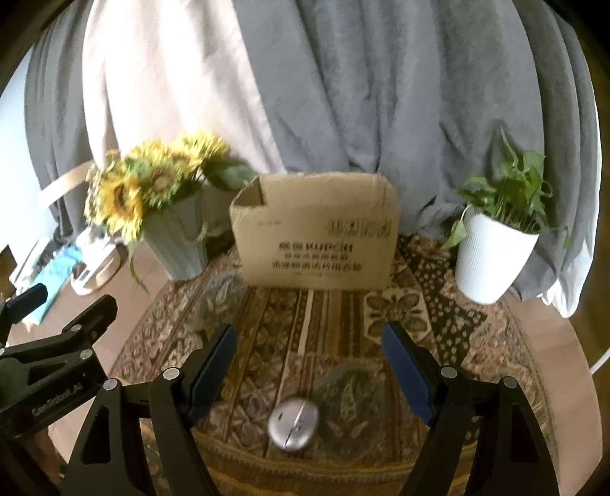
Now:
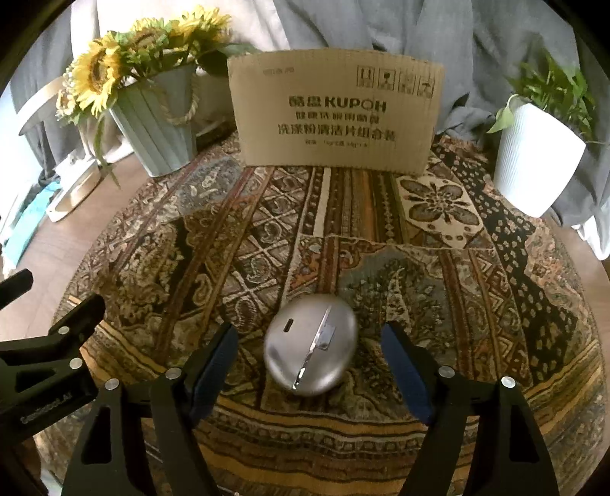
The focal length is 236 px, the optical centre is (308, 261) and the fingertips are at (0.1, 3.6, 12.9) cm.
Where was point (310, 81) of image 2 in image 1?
[294, 231]
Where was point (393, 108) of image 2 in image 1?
[358, 248]
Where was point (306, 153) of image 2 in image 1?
[294, 279]
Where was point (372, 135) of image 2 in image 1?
[343, 268]
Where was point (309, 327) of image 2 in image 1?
[292, 415]
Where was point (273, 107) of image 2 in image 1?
[267, 248]
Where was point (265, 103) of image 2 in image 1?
[261, 245]
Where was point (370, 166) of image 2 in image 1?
[344, 288]
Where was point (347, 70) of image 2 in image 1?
[322, 222]
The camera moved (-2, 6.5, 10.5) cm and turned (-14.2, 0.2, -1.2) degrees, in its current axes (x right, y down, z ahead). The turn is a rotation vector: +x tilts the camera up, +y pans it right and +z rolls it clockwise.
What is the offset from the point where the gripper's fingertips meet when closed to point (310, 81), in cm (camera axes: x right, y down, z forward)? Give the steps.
In image 1: (294, 231)
Lens distortion: too large to triangulate
Depth by eye ≈ 18.3 cm
Right of the camera ≈ 0.2 cm
Down from the camera ≈ -17.8 cm
Offset = (right, down, depth) - fingertips = (0.2, -17.8, 18.3) - (0.1, 3.6, 12.9) = (0.1, -21.4, 5.4) cm
Between the fingers? no
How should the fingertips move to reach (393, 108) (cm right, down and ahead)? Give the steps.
In image 1: (358, 248)
Lens distortion: too large to triangulate
Depth by eye ≈ 19.2 cm
Right of the camera ≈ 8.7 cm
Down from the camera ≈ -15.7 cm
Offset = (right, down, depth) - fingertips = (8.7, -15.7, 19.2) - (0.1, 3.6, 12.9) = (8.6, -19.3, 6.3) cm
Between the fingers? no
